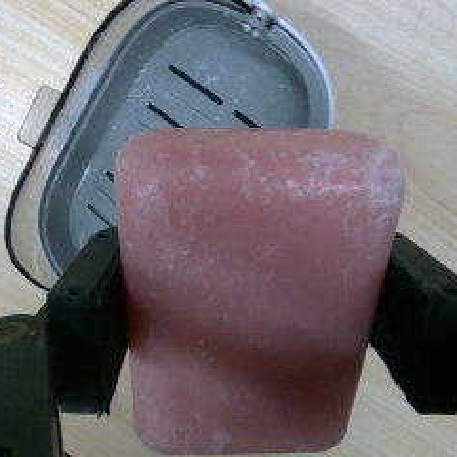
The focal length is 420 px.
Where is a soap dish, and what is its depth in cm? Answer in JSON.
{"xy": [204, 63], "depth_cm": 15.3}
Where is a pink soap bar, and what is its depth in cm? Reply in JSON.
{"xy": [258, 208], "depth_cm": 7.2}
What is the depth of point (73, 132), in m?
0.159
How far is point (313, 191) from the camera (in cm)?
7.0
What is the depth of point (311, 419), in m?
0.087
